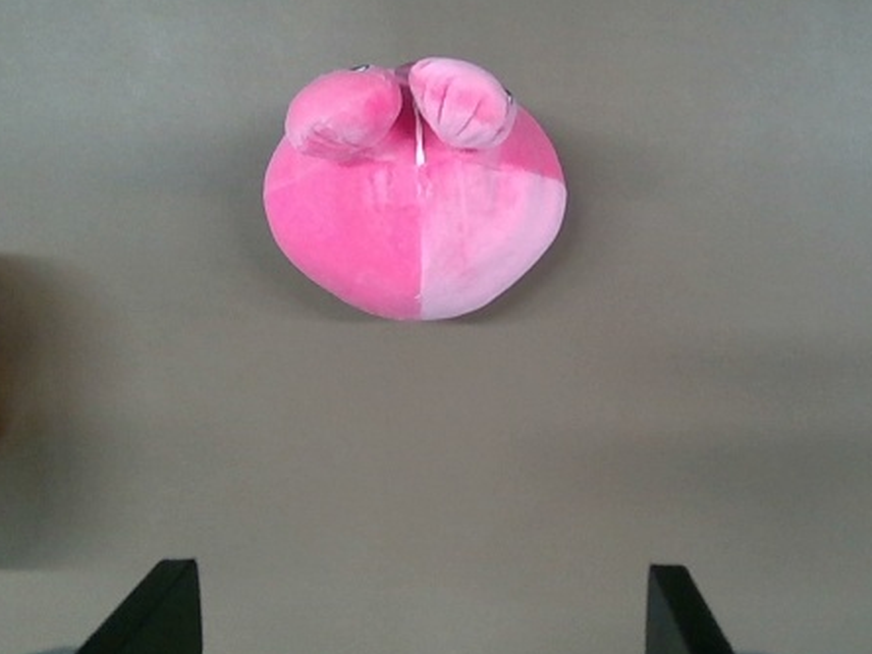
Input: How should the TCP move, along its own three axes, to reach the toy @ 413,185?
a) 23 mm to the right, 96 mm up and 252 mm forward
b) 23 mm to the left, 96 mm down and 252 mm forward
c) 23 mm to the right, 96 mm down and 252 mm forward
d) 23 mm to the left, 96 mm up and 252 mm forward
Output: d
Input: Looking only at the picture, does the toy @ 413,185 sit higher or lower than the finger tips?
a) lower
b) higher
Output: b
